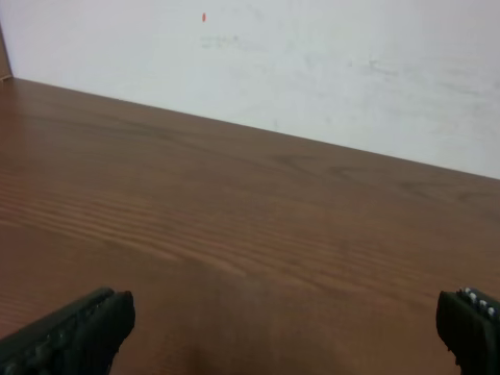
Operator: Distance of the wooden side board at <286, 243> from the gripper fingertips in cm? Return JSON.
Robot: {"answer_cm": 29.2}
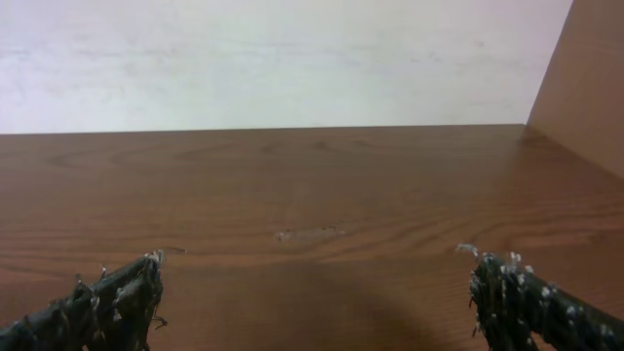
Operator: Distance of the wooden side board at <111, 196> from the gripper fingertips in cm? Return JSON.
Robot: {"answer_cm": 42.1}
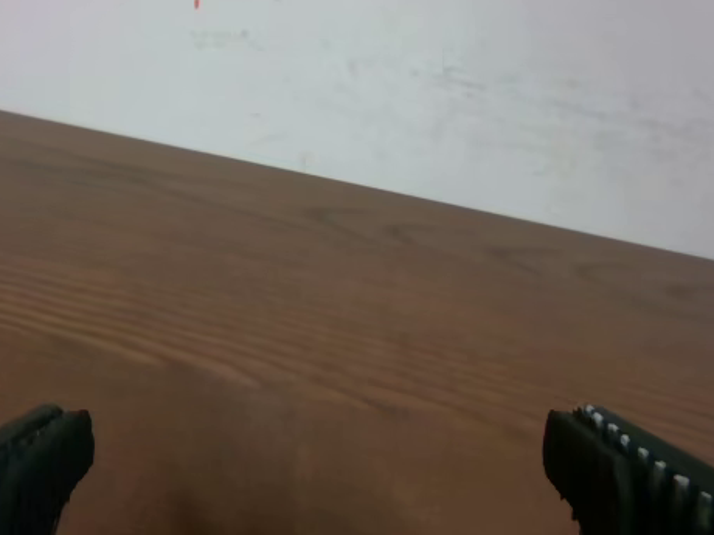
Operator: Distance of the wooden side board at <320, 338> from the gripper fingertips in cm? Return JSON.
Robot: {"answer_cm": 29.2}
